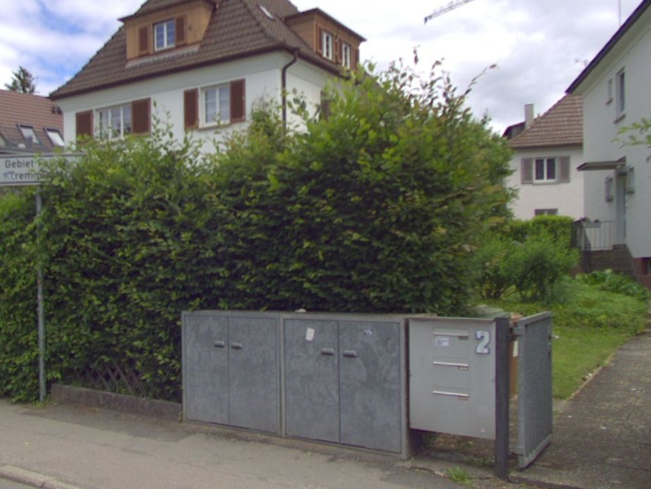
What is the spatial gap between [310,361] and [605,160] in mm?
20890

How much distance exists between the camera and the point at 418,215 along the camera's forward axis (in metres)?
6.31

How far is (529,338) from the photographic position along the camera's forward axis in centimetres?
542

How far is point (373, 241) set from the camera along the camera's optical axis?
21.5 feet

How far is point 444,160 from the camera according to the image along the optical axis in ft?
20.8

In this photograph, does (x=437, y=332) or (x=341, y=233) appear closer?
(x=437, y=332)

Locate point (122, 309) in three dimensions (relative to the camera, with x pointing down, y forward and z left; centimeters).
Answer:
(69, 757, 222)

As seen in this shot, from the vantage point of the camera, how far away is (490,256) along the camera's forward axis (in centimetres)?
693

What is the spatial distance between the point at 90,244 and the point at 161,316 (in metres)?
1.22

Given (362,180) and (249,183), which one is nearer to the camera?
(362,180)

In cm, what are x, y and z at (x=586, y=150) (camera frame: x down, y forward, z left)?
(-319, 2751, -900)

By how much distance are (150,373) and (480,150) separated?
384 centimetres

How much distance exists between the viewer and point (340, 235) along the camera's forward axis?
21.6 feet

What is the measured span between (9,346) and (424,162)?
534cm

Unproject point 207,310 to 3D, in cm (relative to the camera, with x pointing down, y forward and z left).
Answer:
(62, 680, 114)

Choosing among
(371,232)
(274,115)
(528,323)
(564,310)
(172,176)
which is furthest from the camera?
(564,310)

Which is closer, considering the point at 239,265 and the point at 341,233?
the point at 341,233

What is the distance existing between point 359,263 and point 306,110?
5.51 ft

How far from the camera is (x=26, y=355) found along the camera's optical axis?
8.23 meters

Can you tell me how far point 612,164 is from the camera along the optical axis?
22700mm

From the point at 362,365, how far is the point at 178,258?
2.30m

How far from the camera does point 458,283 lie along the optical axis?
6631 mm

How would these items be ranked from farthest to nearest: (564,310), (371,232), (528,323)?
(564,310) > (371,232) > (528,323)
